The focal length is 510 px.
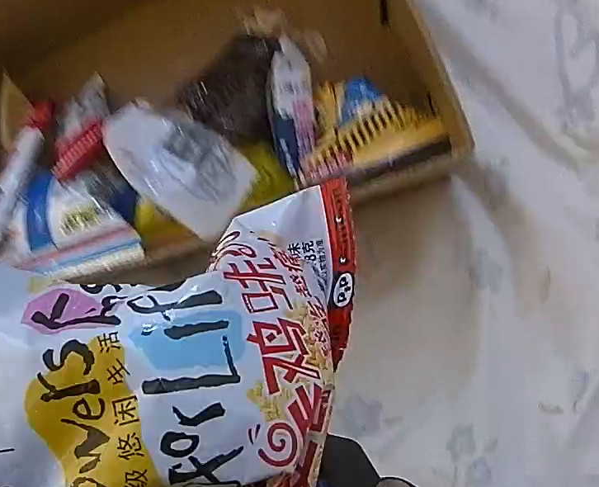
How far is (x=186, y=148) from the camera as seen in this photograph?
0.229 metres

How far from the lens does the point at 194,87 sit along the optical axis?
0.807ft

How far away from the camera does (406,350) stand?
0.240m

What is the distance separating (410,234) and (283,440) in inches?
7.81

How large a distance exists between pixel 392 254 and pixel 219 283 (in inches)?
7.18

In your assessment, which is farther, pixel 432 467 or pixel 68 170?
pixel 68 170

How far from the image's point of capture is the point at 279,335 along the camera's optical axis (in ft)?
0.292

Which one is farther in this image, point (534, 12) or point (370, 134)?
point (534, 12)

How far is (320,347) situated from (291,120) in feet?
0.557

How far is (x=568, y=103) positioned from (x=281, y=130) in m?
0.168

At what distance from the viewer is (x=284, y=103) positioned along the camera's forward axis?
0.244 metres

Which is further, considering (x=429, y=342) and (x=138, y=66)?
(x=138, y=66)

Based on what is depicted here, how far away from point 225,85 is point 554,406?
221mm

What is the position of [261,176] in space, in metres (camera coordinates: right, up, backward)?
(-0.017, 0.032, -0.242)

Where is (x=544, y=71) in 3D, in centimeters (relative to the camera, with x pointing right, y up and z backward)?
(15.2, 9.8, -26.6)

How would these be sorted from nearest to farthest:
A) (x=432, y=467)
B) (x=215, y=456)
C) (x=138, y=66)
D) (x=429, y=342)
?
(x=215, y=456), (x=432, y=467), (x=429, y=342), (x=138, y=66)

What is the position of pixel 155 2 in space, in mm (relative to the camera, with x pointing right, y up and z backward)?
(-90, 169, -315)

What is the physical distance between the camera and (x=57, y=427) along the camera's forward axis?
0.073 metres

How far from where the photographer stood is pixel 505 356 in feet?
0.720

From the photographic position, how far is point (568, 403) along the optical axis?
20.0 centimetres

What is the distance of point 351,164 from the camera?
219mm

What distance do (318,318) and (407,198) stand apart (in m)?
0.187

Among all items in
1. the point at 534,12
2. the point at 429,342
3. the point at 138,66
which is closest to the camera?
the point at 429,342
